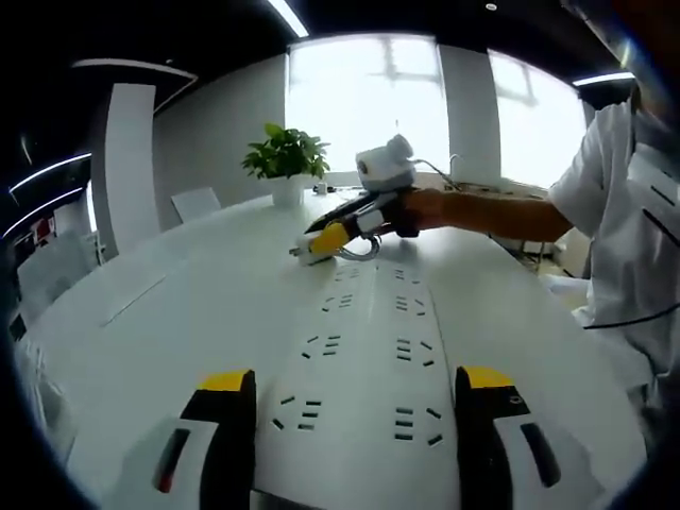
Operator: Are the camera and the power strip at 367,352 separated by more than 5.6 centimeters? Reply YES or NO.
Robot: YES
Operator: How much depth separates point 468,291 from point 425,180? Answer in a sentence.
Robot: How much farther point 425,180 is than point 468,291 from the camera: 193.9 centimeters.
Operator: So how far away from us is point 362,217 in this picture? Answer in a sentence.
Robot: Point 362,217 appears at a camera distance of 27.4 centimeters.
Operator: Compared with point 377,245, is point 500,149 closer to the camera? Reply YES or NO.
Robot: NO
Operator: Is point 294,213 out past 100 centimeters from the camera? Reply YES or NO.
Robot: NO
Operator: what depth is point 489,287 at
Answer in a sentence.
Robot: Point 489,287 lies at roughly 22.0 centimeters from the camera.
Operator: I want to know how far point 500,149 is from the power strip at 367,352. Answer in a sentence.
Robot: Between point 500,149 and the power strip at 367,352, the distance is 268.5 centimeters.
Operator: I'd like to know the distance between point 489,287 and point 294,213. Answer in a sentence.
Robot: Point 489,287 and point 294,213 sit about 61.7 centimeters from each other.
